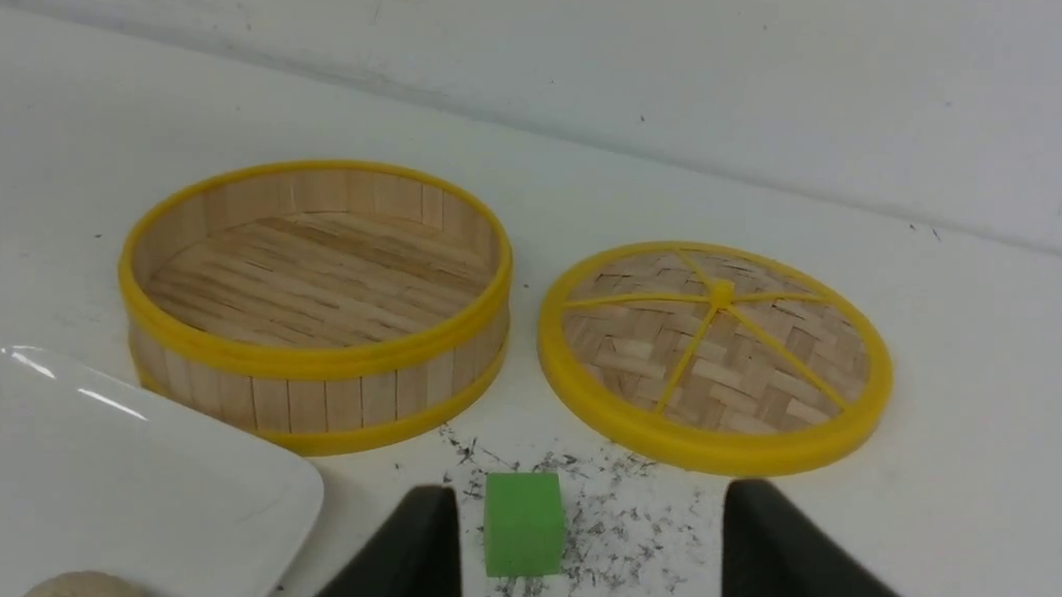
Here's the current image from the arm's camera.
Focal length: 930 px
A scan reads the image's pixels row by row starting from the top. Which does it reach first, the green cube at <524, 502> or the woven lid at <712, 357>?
The woven lid.
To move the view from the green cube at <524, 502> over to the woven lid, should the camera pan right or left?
Right.
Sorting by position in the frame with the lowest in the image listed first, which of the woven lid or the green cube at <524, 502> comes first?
The green cube.
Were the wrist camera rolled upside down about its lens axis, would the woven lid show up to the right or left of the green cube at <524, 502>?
Left.
